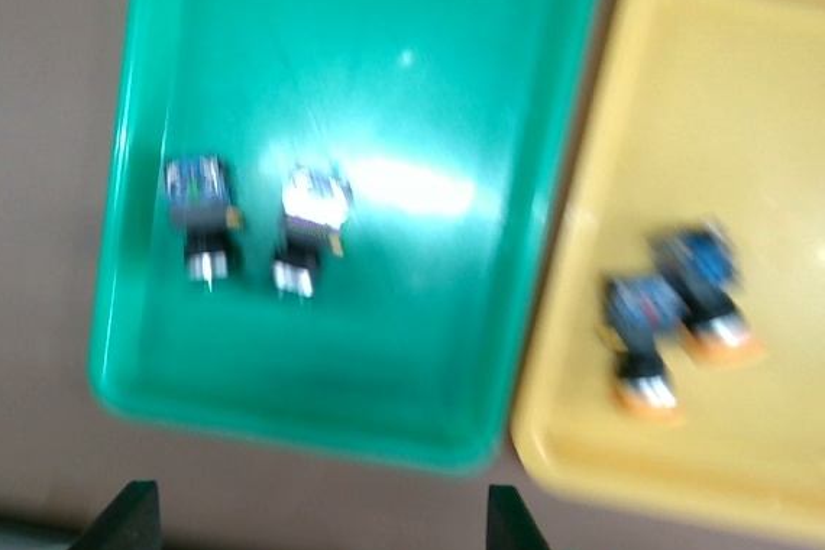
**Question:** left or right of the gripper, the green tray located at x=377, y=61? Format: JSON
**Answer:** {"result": "right"}

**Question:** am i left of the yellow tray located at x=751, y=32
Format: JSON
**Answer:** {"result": true}

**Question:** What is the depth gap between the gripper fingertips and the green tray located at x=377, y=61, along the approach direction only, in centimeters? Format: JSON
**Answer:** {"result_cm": 19.0}

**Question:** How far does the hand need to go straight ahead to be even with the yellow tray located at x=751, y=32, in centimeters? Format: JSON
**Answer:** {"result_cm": 18.5}

